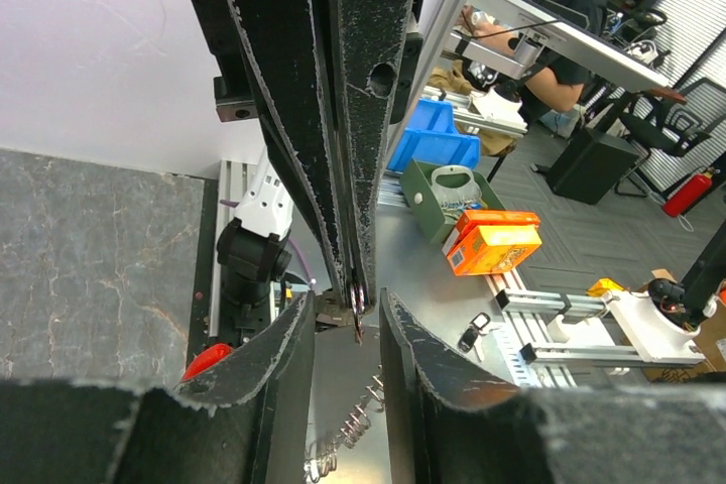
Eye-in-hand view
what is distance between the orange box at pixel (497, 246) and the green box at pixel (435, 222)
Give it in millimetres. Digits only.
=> 129
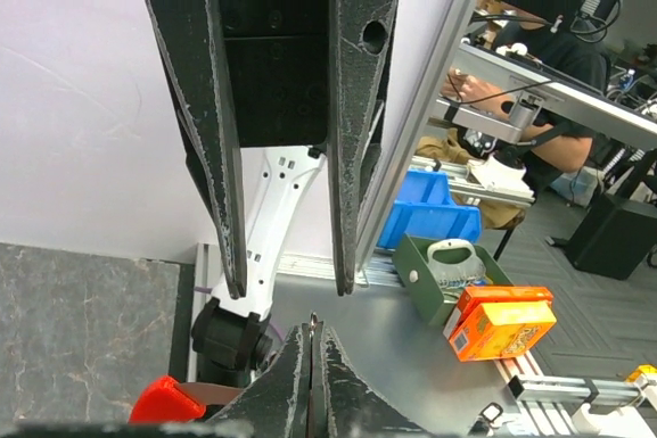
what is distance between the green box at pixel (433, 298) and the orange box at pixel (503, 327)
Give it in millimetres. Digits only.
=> 130
